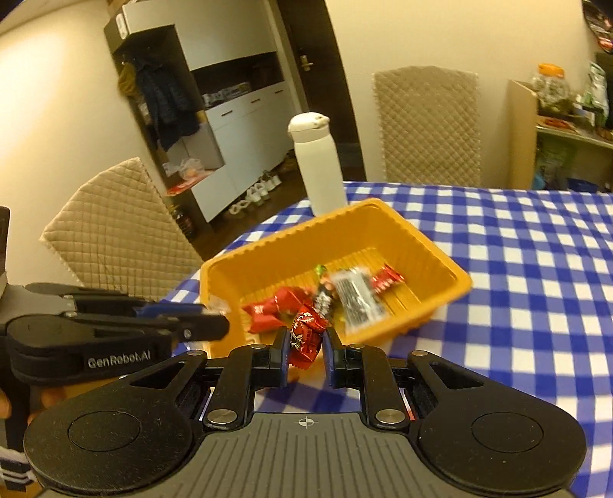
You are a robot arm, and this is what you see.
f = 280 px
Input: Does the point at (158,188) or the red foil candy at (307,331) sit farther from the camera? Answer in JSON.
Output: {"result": "point at (158,188)"}
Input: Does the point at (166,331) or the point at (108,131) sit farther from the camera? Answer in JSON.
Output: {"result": "point at (108,131)"}
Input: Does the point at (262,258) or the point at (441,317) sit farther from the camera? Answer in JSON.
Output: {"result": "point at (262,258)"}
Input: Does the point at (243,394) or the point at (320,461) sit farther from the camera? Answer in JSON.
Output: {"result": "point at (243,394)"}
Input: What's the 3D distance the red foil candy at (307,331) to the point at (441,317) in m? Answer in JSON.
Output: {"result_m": 0.222}
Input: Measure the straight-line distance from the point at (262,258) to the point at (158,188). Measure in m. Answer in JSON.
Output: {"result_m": 2.084}
